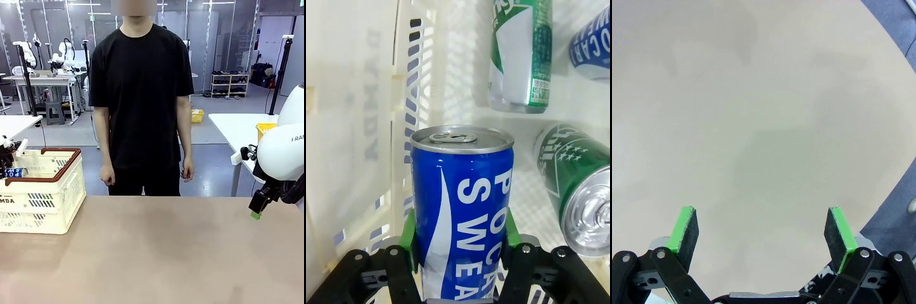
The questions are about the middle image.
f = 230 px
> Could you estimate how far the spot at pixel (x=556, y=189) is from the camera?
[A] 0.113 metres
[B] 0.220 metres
A
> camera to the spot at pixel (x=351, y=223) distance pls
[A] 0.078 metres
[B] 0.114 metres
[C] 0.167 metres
B
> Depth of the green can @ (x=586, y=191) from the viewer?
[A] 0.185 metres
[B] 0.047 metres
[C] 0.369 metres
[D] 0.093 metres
D
